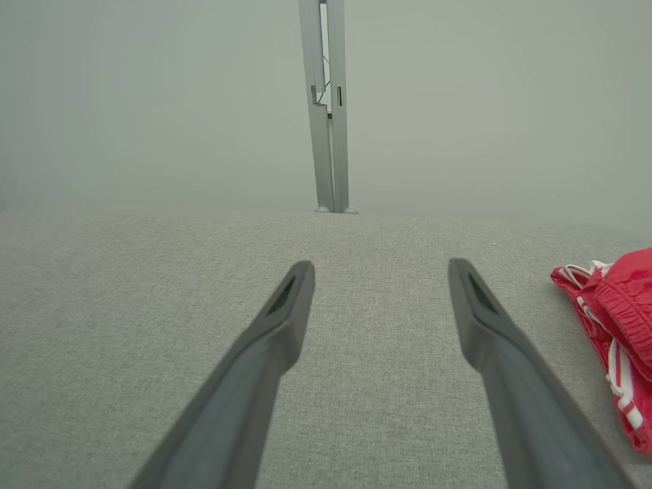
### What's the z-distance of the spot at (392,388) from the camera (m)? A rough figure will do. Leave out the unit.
0.23

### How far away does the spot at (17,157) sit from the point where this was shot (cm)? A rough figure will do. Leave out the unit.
94

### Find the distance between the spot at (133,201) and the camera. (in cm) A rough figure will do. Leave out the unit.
93

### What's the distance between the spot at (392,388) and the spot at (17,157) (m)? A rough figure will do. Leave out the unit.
1.15

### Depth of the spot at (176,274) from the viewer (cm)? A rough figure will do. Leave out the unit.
36

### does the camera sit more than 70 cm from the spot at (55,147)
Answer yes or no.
yes

